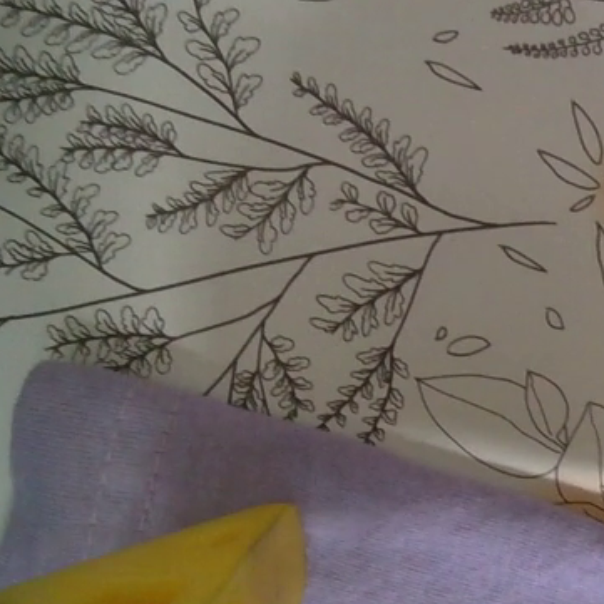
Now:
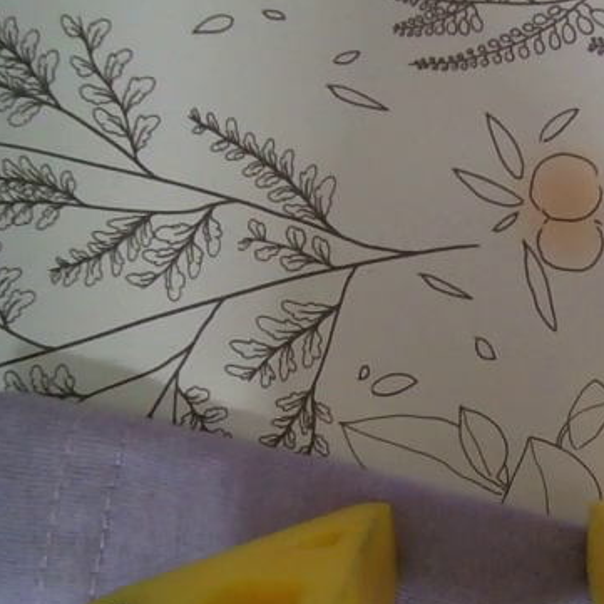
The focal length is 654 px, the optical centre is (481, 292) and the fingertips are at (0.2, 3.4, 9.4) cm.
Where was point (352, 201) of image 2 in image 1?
[440, 174]
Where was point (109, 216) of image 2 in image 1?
[207, 168]
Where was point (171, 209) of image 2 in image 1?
[268, 167]
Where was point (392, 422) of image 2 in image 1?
[464, 380]
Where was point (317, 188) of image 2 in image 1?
[409, 157]
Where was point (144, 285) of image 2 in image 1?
[237, 236]
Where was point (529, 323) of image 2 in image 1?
[596, 298]
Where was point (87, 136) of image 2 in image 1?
[190, 89]
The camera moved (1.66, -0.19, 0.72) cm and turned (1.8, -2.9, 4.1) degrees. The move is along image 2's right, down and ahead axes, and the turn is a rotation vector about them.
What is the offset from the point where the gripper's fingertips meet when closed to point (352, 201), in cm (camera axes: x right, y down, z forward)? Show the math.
Same point in image 1: (440, 174)
Lens distortion: small
Corrected for the turn = (440, 174) rotated by (-1.8, 2.9, -4.1) degrees = (466, 197)
Disparity in x = 466 - 352 = 114 px
Pixels from centre = 466 - 481 = -15 px
Depth = (focal length * move right - pixels from centre * move ahead) / disparity = (654 * 1.66 - (-15) * 0.72) / 114 = (1085.64 - (-10.8)) / 114 = 1096.44 / 114 = 9.6 cm
Right of the camera = (x - centre x) * depth / focal length = (352 - 481) * 9.6 / 654 = -1.9 cm
Down from the camera = (y - centre y) * depth / focal length = (201 - 292) * 9.6 / 654 = -1.3 cm
Offset = (right, down, depth) - fingertips = (-1.9, -1.3, 9.6) - (0.2, 3.4, 9.4) = (-2.1, -4.7, 0.2) cm
Is that point where the fingertips would close? no
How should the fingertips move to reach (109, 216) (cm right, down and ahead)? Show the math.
Same point in image 1: (207, 168)
Lens distortion: small
Corrected for the turn = (207, 168) rotated by (-1.8, 2.9, -4.1) degrees = (239, 210)
Disparity in x = 239 - 109 = 130 px
Pixels from centre = 239 - 481 = -242 px
Depth = (focal length * move right - pixels from centre * move ahead) / disparity = (654 * 1.66 - (-242) * 0.72) / 130 = (1085.64 - (-174.24)) / 130 = 1259.88 / 130 = 9.7 cm
Right of the camera = (x - centre x) * depth / focal length = (109 - 481) * 9.7 / 654 = -5.5 cm
Down from the camera = (y - centre y) * depth / focal length = (216 - 292) * 9.7 / 654 = -1.1 cm
Offset = (right, down, depth) - fingertips = (-5.5, -1.1, 9.7) - (0.2, 3.4, 9.4) = (-5.7, -4.5, 0.3) cm
Is that point where the fingertips would close? no
